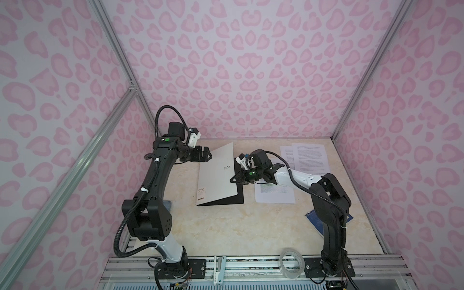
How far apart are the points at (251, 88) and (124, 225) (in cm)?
85.3
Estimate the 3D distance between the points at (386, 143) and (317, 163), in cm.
34.8
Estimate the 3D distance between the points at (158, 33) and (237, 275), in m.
1.075
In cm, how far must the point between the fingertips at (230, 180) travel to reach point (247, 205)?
16.5
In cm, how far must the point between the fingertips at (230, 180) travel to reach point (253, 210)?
19.7
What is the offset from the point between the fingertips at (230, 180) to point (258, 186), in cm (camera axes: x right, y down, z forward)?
14.9, 5.1, 11.9
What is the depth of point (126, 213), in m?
0.445
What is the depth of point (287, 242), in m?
0.820
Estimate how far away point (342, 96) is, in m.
1.031
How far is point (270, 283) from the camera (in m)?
0.718
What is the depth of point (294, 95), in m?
1.022
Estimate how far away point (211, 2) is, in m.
0.719
